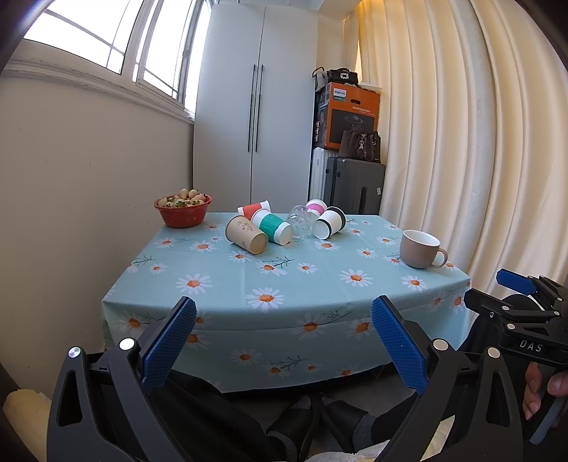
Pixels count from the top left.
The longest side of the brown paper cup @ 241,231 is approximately 0.106 m.
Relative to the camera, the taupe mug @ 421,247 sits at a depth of 0.422 m.
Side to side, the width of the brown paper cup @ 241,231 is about 0.058 m.
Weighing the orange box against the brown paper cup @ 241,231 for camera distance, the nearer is the brown paper cup.
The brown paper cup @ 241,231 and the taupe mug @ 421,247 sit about 0.406 m from each other.
